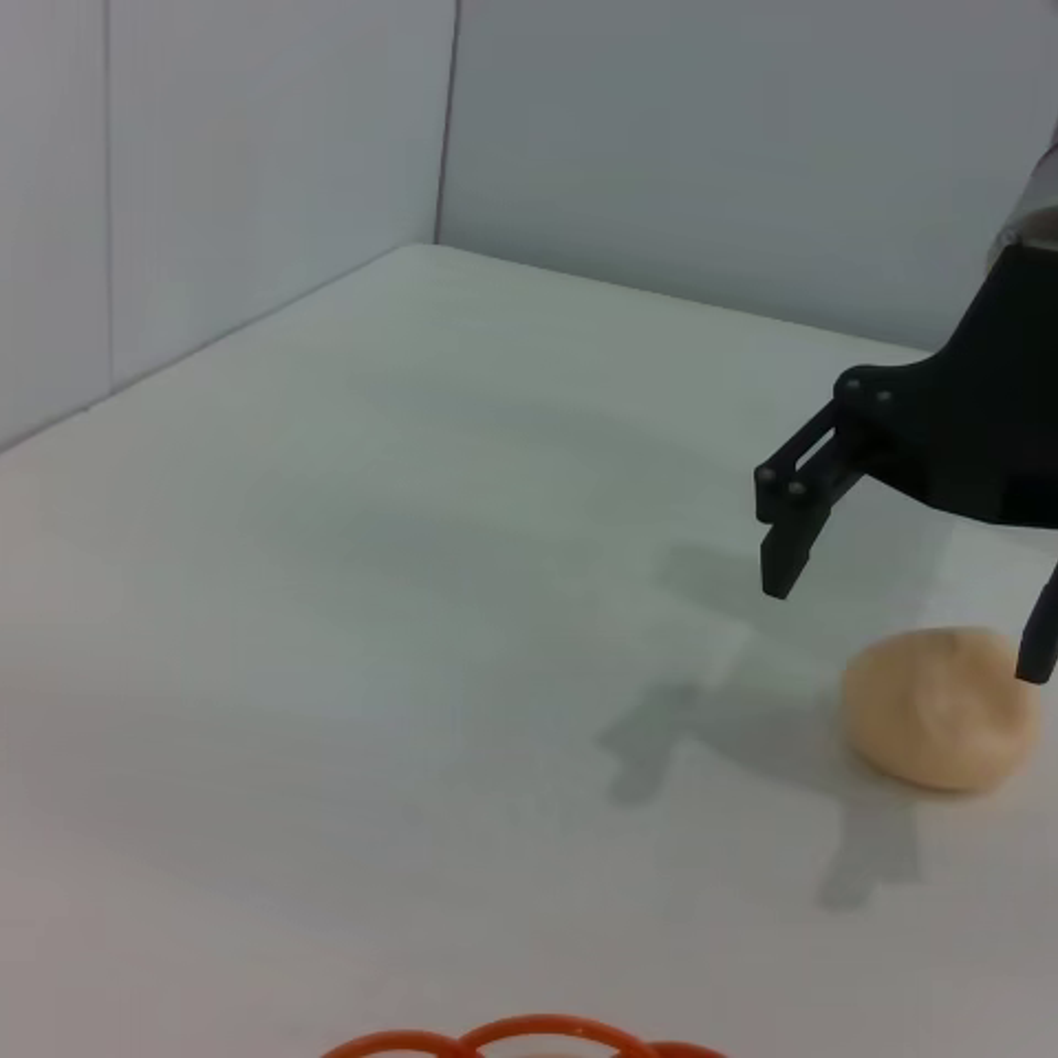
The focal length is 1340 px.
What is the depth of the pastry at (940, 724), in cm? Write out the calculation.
Real span ≈ 5.6 cm
Edges: (940, 629), (940, 792)
Span in the image = 792 − 629 = 163 px
Distance = focal length × real span ÷ span in the image = 1340 × 5.6 ÷ 163 = 46.0 cm
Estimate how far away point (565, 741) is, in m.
0.462
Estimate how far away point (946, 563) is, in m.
0.621
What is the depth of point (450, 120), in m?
0.950
